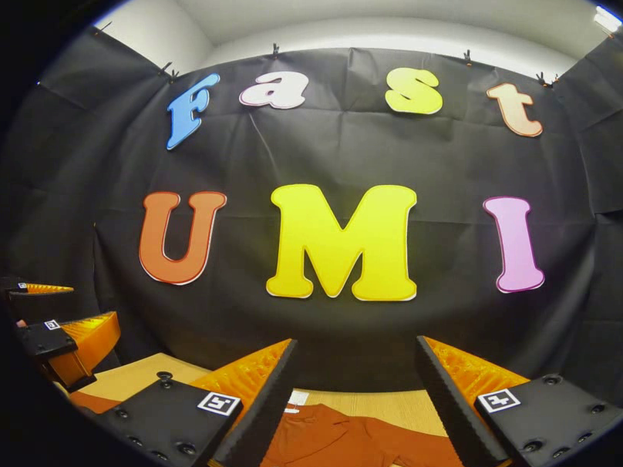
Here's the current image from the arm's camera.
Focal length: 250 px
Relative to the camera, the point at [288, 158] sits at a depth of 26 inches.
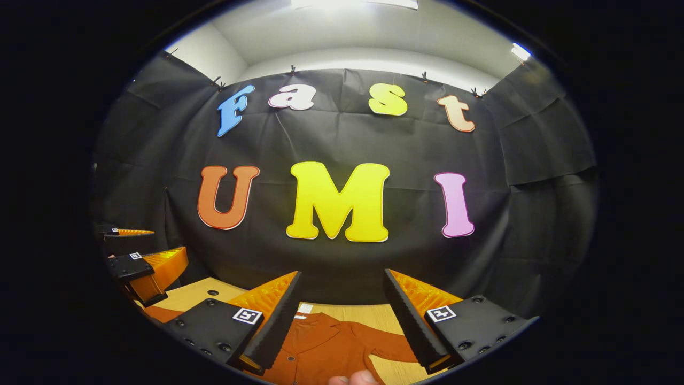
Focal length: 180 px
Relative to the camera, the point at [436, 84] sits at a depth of 28 inches.
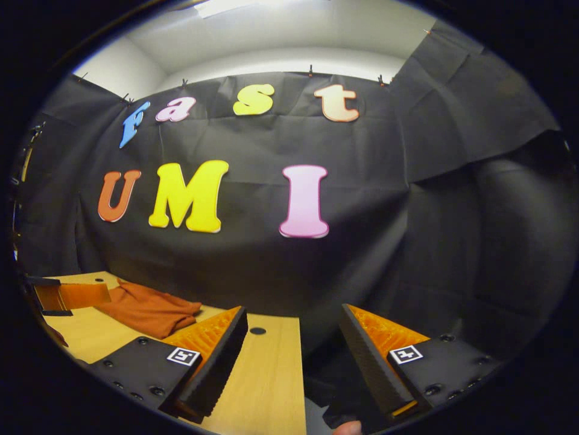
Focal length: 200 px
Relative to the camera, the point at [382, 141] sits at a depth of 28 inches.
